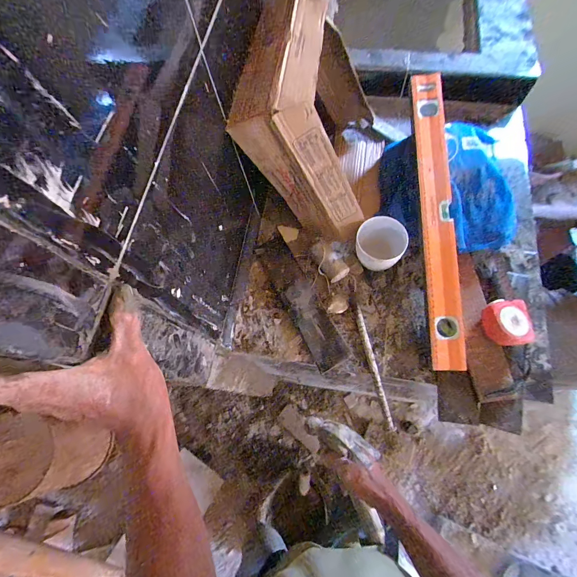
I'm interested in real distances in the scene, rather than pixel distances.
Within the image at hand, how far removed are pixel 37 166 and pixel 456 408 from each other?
0.657m

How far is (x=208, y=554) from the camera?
287mm

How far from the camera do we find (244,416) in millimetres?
1288

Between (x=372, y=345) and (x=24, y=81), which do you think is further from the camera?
(x=372, y=345)

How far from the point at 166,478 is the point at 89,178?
10.24 inches

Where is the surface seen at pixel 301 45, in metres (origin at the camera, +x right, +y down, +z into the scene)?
(0.021, -0.373, 0.474)

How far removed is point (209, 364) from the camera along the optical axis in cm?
52.5

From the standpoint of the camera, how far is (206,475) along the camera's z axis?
1206 mm

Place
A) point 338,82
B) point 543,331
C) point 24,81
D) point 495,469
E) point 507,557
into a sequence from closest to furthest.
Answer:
point 24,81, point 543,331, point 338,82, point 507,557, point 495,469

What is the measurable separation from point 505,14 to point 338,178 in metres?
0.758

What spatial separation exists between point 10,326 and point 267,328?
0.455m

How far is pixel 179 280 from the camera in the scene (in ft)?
1.263

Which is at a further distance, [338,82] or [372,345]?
[338,82]

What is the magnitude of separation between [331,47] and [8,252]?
0.719 meters

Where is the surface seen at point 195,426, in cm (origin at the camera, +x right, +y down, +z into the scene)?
(-38.8, 57.8, 131.1)

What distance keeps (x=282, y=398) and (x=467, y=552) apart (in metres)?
0.803

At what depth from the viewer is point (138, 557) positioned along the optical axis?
0.895 ft

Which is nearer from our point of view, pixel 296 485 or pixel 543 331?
pixel 543 331

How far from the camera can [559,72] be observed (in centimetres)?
66.3

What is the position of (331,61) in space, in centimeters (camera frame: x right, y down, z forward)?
(9.2, -48.6, 66.1)

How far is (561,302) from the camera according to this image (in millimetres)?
862

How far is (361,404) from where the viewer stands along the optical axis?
4.042 feet

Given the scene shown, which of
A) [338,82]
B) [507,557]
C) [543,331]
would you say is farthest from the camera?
[507,557]
